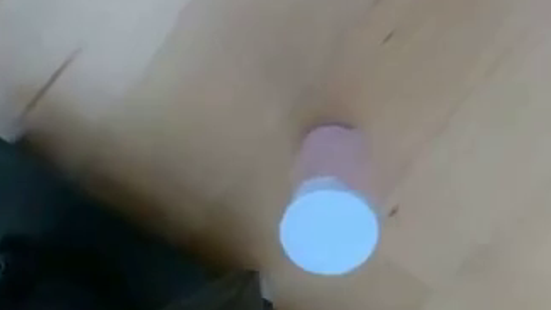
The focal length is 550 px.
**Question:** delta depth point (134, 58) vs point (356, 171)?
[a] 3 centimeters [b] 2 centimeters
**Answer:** a

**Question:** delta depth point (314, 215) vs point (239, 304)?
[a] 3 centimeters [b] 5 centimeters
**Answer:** b

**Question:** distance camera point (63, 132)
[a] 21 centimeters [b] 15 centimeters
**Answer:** a

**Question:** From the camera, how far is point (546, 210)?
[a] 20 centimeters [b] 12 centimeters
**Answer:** a

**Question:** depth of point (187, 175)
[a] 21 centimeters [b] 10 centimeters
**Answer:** a

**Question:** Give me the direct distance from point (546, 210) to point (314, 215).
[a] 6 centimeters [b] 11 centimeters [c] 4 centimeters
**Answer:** b

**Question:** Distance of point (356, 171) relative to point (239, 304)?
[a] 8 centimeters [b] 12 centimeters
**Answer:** a

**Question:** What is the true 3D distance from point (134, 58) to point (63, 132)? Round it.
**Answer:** 4 centimeters

